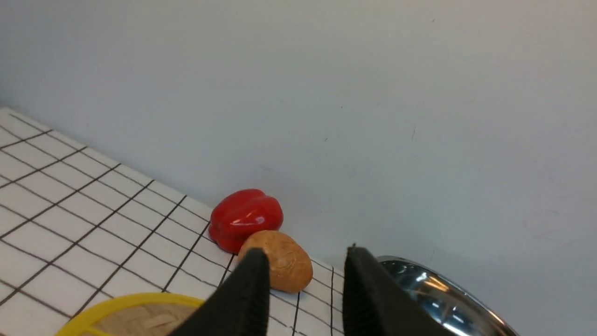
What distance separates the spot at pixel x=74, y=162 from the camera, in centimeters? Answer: Approximately 51.7cm
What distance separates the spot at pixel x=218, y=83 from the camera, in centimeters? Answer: Approximately 53.7cm
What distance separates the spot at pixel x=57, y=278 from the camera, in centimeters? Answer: Approximately 35.7cm
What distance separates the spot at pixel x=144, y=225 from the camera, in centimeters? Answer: Approximately 48.1cm
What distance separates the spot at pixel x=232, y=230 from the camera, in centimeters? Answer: Approximately 50.5cm
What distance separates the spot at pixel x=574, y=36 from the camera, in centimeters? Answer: Approximately 50.7cm
